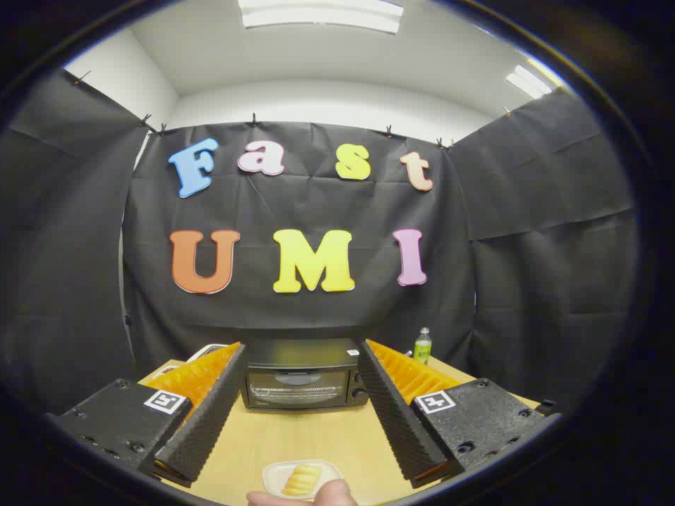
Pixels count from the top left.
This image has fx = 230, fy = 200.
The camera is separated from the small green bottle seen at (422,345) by 68.0 cm.
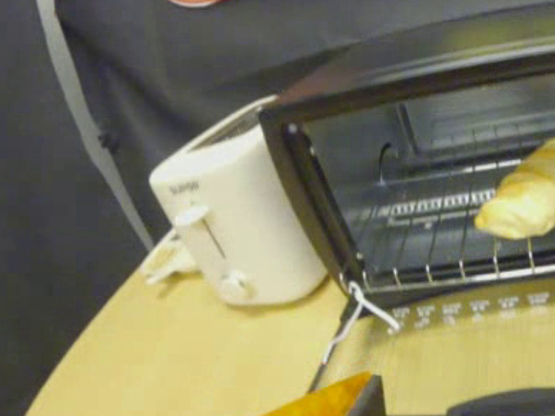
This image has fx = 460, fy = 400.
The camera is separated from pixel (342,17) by 60.1 cm.
